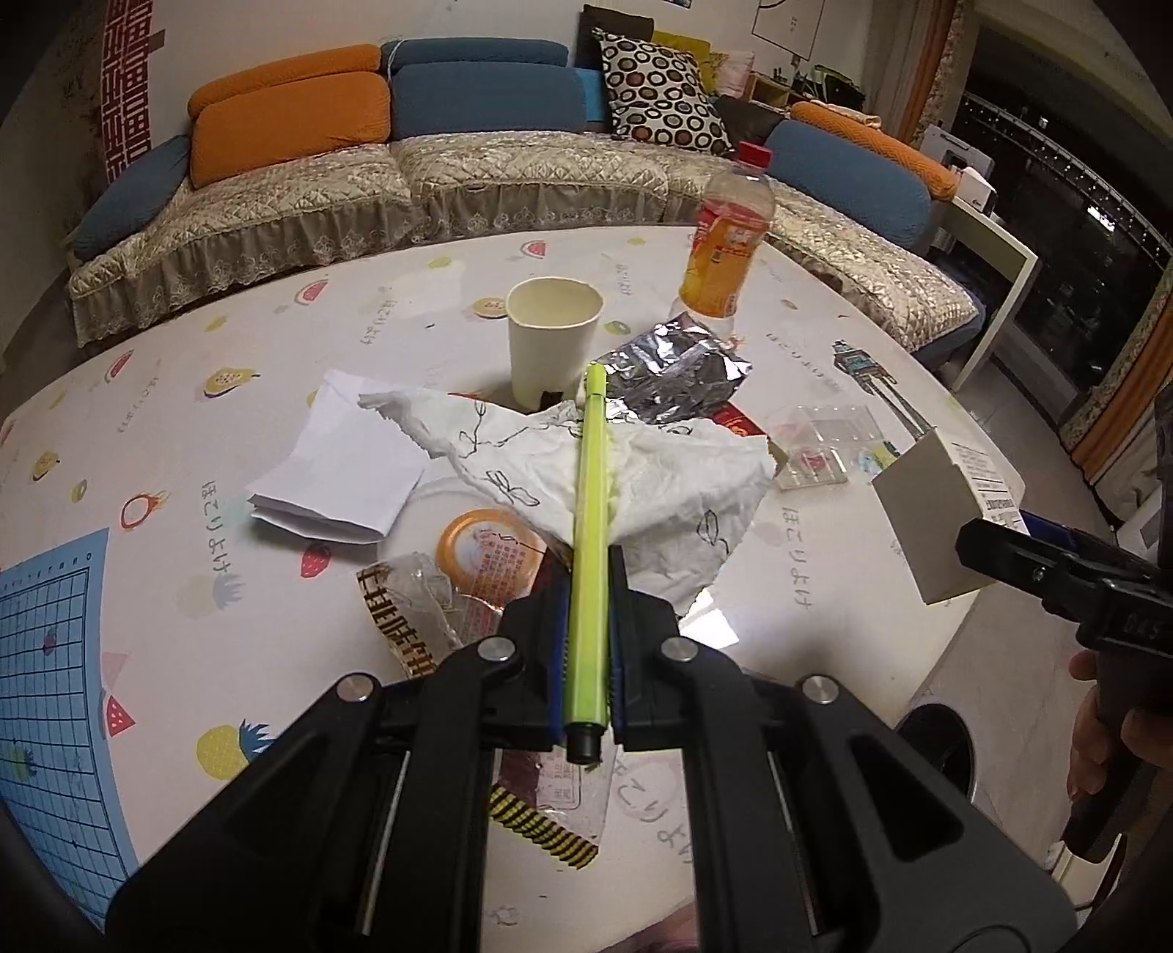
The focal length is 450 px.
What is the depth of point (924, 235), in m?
1.214
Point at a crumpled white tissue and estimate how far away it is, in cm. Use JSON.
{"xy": [659, 470], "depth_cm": 13.2}
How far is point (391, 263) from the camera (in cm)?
48.5
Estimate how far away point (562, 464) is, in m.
0.133
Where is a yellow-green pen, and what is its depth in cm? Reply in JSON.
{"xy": [593, 514], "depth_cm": 11.6}
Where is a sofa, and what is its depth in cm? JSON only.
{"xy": [440, 182], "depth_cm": 91.5}
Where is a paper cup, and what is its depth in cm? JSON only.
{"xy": [553, 337], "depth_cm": 28.5}
